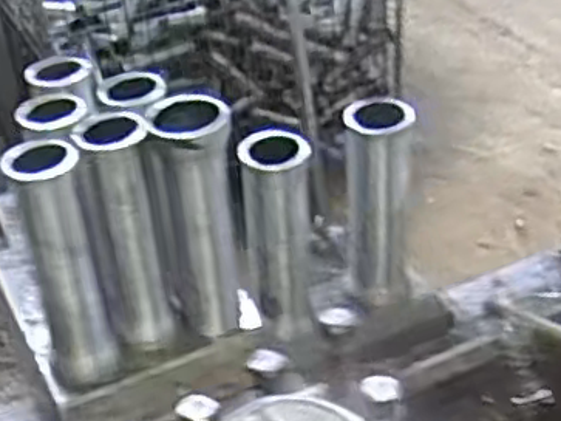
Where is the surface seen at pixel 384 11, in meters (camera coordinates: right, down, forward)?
(0.252, -0.493, 2.319)

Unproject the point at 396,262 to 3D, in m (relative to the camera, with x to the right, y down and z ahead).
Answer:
(0.100, 0.045, 0.821)

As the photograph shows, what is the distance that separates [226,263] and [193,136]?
0.131m

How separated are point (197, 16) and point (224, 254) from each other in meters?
1.484

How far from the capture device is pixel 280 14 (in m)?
2.249

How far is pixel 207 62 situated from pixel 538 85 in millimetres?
1025

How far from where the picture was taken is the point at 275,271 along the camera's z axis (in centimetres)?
75.8

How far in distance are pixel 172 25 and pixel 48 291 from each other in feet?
5.021

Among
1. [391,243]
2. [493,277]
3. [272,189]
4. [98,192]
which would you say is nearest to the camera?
[98,192]

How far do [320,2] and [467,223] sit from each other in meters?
0.641

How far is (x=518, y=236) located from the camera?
222.0cm

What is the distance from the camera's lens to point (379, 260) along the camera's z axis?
2.666 ft

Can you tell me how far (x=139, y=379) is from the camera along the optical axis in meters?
0.696

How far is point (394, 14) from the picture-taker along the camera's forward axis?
2327mm

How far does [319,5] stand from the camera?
226.5 cm

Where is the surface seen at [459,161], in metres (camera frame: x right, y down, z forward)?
(0.432, -0.119, 2.317)

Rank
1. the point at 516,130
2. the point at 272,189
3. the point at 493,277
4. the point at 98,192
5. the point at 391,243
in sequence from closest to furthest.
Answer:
the point at 98,192
the point at 272,189
the point at 391,243
the point at 493,277
the point at 516,130

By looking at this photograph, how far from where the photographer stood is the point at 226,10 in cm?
210.9

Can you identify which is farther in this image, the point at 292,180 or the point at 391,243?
the point at 391,243

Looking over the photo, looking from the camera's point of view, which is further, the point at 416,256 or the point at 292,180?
the point at 416,256

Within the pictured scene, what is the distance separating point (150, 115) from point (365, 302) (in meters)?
0.292

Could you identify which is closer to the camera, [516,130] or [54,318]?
[54,318]

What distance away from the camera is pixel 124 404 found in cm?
69.0
